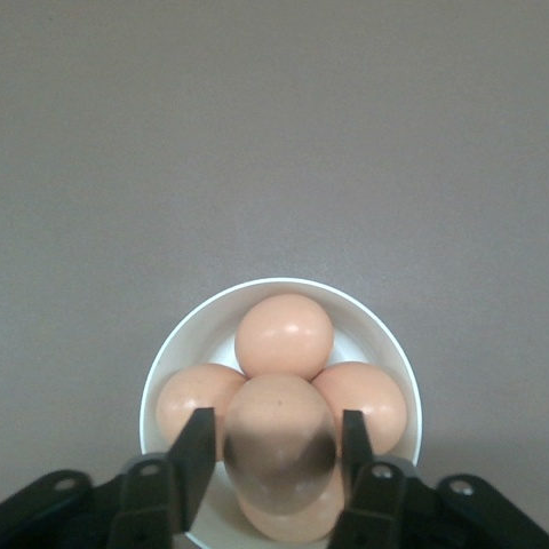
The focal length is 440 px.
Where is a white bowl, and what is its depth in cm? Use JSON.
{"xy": [201, 337], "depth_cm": 21.6}
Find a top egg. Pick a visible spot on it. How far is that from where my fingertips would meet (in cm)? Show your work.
Where the fingertips would meet: at (281, 437), depth: about 16.4 cm
Top egg: at (286, 332), depth: about 19.5 cm
Forward = object depth - fingertip depth = 19.5 - 16.4 = 3.1 cm
Right of the fingertips: about 0.0 cm
Down from the fingertips: about -3.5 cm
Straight-line distance = sqrt(forward^2 + right^2 + down^2) = sqrt(3.1^2 + 0.0^2 + (-3.5)^2) = 4.7 cm
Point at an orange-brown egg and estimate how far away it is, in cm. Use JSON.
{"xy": [201, 386], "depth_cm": 18.6}
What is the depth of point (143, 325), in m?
0.242
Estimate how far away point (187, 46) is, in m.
0.284
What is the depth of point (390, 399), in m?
0.181
